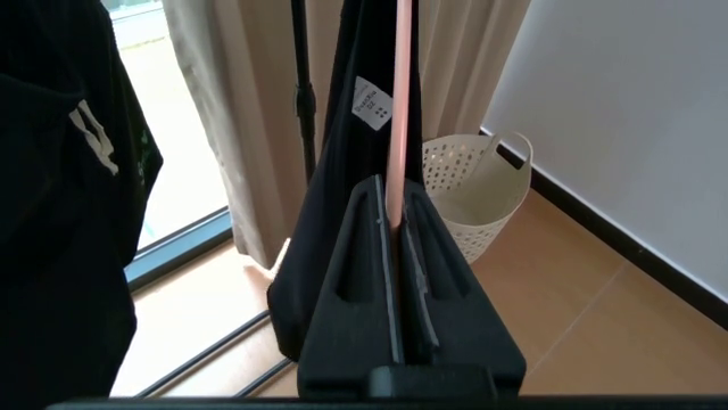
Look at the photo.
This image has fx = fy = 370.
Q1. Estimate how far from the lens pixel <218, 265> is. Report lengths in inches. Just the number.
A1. 48.9

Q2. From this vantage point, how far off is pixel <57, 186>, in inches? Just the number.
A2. 14.4

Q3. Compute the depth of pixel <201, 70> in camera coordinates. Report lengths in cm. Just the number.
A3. 67.3

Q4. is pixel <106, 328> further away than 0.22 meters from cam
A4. Yes

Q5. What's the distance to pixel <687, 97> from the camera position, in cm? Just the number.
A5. 99.3

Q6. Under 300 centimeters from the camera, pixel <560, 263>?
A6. Yes

